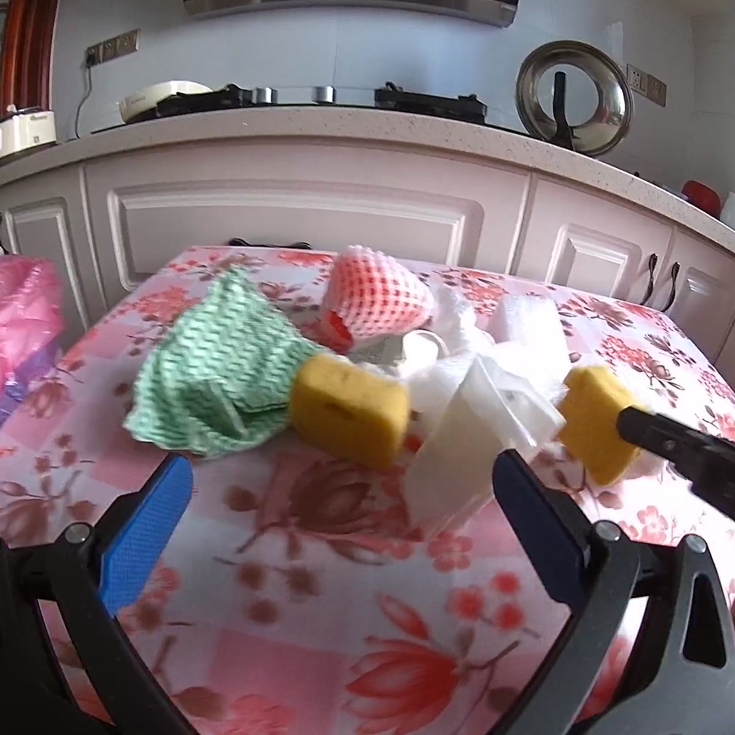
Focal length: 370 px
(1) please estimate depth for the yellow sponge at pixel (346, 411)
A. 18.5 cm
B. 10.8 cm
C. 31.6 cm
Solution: A.
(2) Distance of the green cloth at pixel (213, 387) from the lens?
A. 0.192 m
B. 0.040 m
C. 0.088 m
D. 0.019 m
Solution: A.
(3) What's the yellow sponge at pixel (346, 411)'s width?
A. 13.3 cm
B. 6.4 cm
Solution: B.
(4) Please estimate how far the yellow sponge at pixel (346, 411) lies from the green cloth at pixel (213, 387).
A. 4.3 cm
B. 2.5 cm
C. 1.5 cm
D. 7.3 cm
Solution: D.
